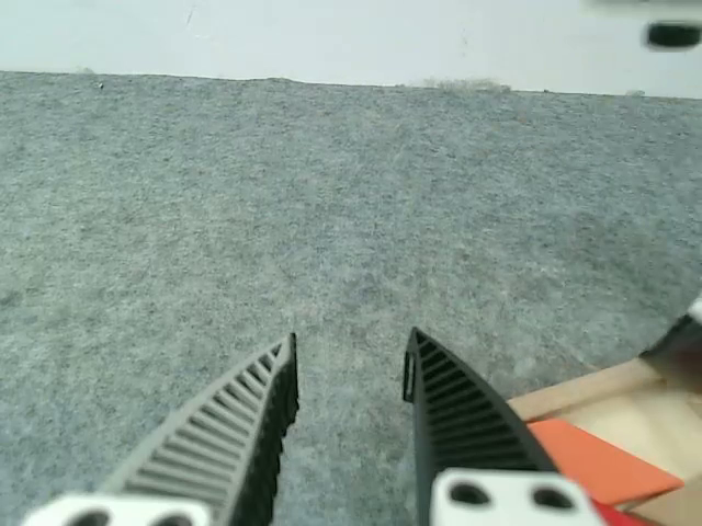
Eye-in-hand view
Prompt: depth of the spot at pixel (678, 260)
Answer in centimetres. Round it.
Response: It's about 25 centimetres away.

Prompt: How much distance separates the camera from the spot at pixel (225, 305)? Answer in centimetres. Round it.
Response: Approximately 22 centimetres.

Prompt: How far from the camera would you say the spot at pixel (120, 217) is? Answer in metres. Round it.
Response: That's 0.26 metres.

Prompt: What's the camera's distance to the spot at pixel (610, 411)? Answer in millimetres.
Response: Estimated at 189 millimetres.

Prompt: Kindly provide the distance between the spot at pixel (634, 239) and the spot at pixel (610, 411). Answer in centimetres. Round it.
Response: 11 centimetres

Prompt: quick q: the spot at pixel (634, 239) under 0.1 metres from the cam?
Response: no

